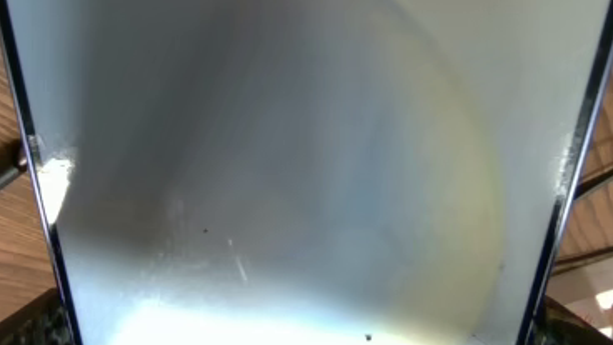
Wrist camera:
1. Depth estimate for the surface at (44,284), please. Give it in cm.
The depth is 28.4 centimeters.
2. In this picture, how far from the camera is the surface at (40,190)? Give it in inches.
Estimated at 3.0 inches.
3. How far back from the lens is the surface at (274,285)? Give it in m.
Looks like 0.085 meters.
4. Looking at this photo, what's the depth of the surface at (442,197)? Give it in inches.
Looks like 3.0 inches.
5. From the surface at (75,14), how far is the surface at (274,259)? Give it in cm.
approx 4.4 centimeters
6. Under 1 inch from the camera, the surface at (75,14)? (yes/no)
no
